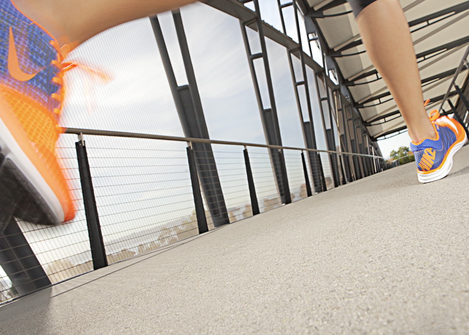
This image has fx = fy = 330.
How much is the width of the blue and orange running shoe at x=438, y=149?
about 4.3 inches
